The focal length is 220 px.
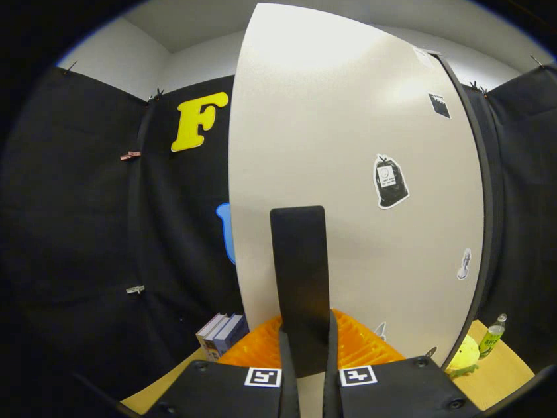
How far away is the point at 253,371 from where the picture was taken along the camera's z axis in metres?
0.065

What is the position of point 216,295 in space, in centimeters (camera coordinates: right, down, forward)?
(-23.8, 35.5, 71.3)

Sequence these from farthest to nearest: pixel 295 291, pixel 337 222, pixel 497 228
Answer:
1. pixel 497 228
2. pixel 337 222
3. pixel 295 291

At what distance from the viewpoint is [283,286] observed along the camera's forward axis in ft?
0.374

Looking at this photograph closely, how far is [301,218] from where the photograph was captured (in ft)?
0.385

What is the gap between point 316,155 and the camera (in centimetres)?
15.9

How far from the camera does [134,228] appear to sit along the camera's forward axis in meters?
0.713

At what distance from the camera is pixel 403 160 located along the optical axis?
173 mm

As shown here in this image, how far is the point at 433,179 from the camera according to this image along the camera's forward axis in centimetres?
17.9

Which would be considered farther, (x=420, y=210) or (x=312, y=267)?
(x=420, y=210)

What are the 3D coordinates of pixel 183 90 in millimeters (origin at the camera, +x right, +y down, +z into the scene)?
(-479, -649, 823)

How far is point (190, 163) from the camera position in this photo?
78.1cm

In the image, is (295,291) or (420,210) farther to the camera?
(420,210)

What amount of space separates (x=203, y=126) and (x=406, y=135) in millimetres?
808

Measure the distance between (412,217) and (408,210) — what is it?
0.010 m

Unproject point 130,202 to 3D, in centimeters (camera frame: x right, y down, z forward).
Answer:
(-60.1, -3.9, 72.6)

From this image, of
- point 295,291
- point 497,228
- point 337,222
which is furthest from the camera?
point 497,228

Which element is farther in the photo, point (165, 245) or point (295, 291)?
point (165, 245)

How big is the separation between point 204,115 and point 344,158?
83.1 centimetres

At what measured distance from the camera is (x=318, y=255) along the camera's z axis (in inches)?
4.62

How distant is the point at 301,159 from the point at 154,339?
3.207ft

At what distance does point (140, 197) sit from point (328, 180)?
2.720 ft

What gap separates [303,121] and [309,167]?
0.143 feet
